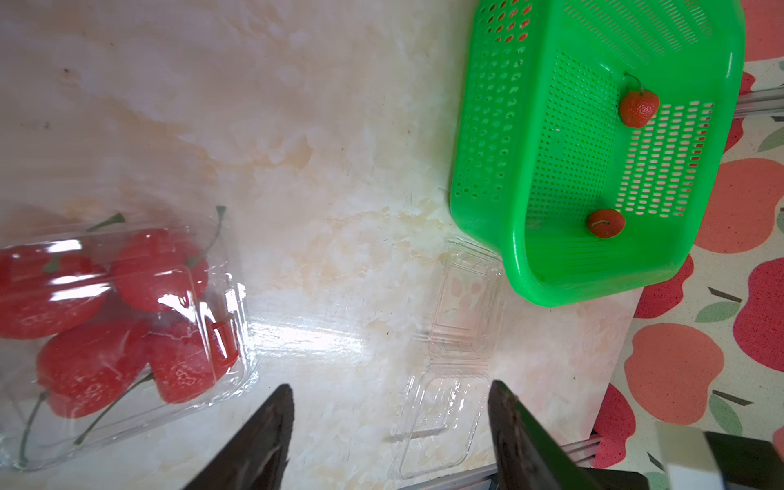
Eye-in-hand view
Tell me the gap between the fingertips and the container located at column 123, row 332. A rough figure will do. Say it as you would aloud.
thirteen centimetres
